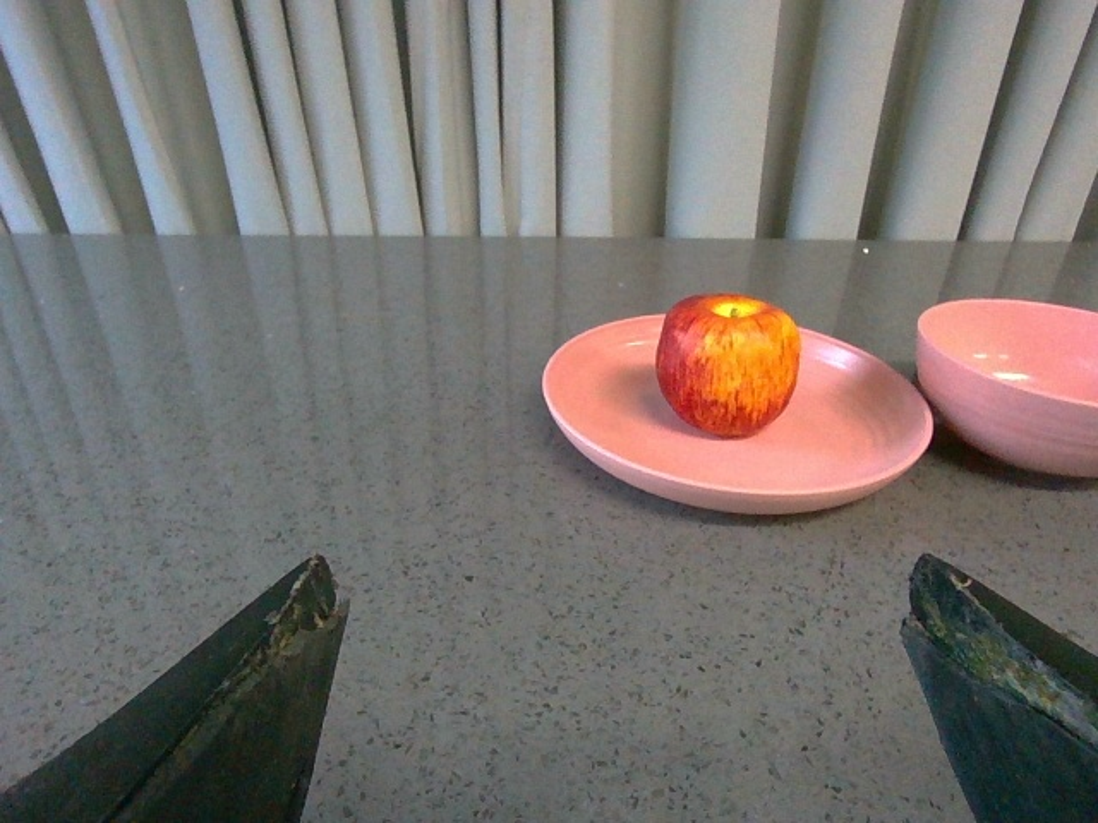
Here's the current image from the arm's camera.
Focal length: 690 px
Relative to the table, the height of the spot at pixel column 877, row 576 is 0 millimetres.
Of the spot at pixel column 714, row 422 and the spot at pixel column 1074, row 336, the spot at pixel column 1074, row 336 is higher.
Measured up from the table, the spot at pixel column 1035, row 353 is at 28 millimetres.
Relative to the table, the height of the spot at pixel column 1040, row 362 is 24 millimetres.
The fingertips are 117 millimetres off the table.
